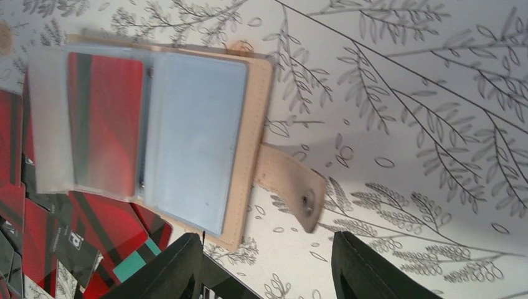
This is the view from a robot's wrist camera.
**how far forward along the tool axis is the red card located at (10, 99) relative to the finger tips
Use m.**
The approach depth from the fingertips to the red card located at (10, 99) is about 0.16 m.

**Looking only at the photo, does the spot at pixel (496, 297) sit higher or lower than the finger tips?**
The spot at pixel (496, 297) is lower in the photo.

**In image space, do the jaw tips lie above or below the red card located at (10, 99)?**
In the picture, the jaw tips are below the red card located at (10, 99).

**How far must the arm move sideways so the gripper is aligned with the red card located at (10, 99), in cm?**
The lateral offset of the red card located at (10, 99) from the gripper fingertips is 24 cm left.

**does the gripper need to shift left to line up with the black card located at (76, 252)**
yes

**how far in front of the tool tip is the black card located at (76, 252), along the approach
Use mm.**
Measured along the approach axis, the fingertips are short of the black card located at (76, 252) by 89 mm.

